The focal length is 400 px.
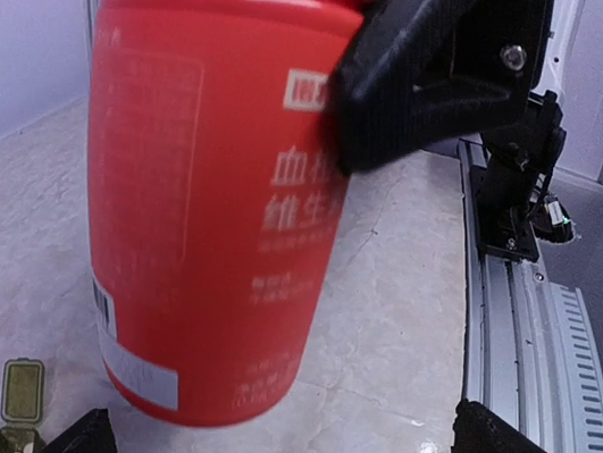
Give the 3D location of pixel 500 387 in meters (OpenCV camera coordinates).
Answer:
(0.144, 0.114, 0.249)

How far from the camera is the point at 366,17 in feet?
0.18

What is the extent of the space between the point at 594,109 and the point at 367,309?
54.4cm

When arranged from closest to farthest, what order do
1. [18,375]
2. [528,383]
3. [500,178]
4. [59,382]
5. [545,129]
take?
[18,375] < [59,382] < [528,383] < [545,129] < [500,178]

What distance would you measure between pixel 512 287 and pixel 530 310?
0.104ft

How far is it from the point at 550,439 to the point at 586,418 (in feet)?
0.14

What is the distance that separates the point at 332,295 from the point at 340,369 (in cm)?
7.1

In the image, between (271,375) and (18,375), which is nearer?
(271,375)

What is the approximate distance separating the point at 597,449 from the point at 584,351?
9.6 centimetres

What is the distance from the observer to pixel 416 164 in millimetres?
534

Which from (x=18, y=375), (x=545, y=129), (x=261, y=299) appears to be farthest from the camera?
(x=545, y=129)

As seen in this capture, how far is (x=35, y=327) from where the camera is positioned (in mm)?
254

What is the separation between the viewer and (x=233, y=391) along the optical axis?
0.07 meters

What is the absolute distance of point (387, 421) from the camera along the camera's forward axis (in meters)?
0.23

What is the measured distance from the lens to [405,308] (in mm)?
311

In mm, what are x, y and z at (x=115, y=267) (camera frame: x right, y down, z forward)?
(-32, 7, 64)

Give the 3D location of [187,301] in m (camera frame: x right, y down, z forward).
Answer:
(-0.018, 0.012, 0.062)

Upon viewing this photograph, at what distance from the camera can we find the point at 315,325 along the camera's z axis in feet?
0.95

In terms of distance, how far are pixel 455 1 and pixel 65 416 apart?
0.28 metres

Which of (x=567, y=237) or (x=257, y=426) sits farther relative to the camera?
(x=567, y=237)

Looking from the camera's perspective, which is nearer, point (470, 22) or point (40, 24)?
point (470, 22)

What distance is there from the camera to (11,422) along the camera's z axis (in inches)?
6.73

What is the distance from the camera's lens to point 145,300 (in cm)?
6.4
